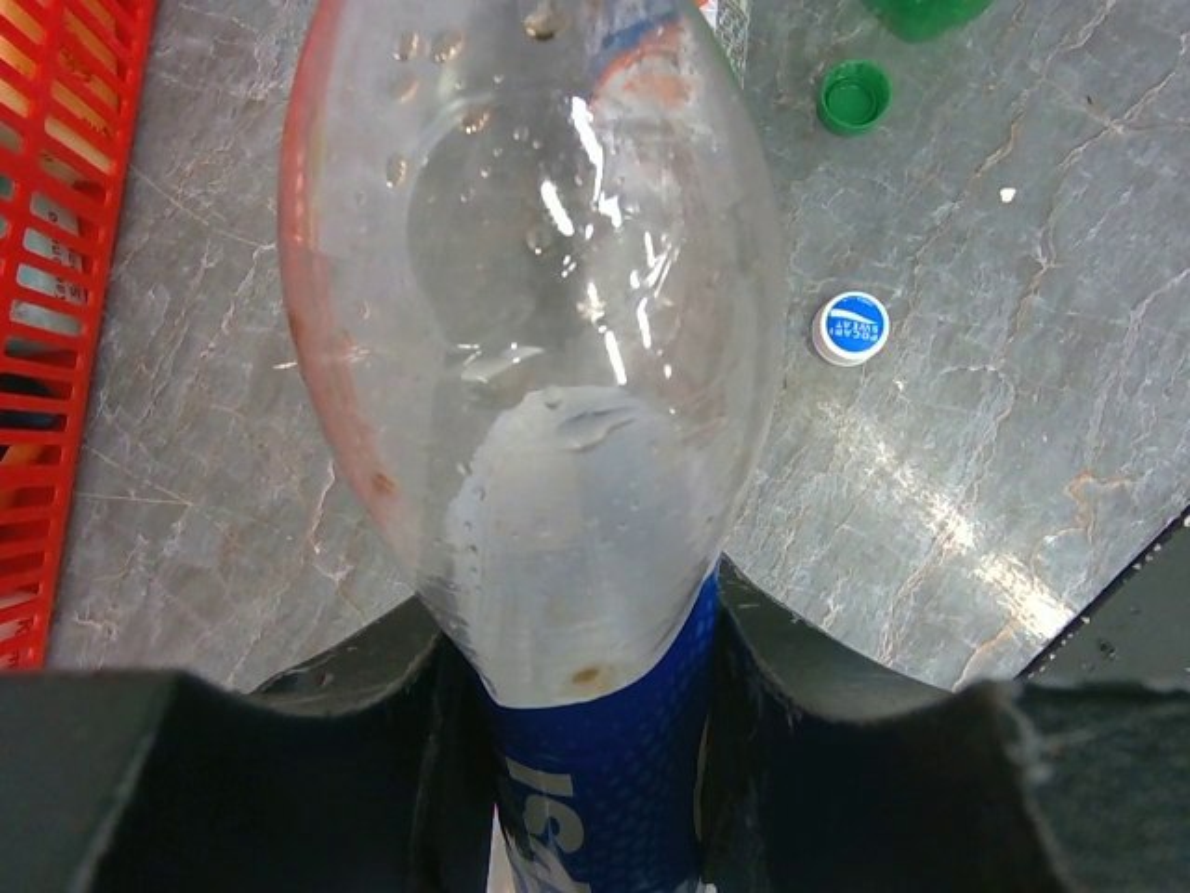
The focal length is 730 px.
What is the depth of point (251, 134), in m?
0.344
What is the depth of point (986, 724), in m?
0.039
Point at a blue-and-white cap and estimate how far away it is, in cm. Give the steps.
Pixel: (852, 320)
Edge pixels: (815, 329), (887, 329)
Size in the image = 887 - 815 = 72 px
True size ≈ 3.0 cm
Distance = focal length · true size / size in the image = 730 · 3.0 / 72 = 30.4 cm
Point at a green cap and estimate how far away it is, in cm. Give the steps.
Pixel: (858, 92)
Edge pixels: (855, 60), (855, 134)
Size in the image = 134 - 60 = 74 px
True size ≈ 3.4 cm
Distance = focal length · true size / size in the image = 730 · 3.4 / 74 = 33.5 cm
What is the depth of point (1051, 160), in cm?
32.2
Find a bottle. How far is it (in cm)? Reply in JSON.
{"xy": [534, 268], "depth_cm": 6.5}
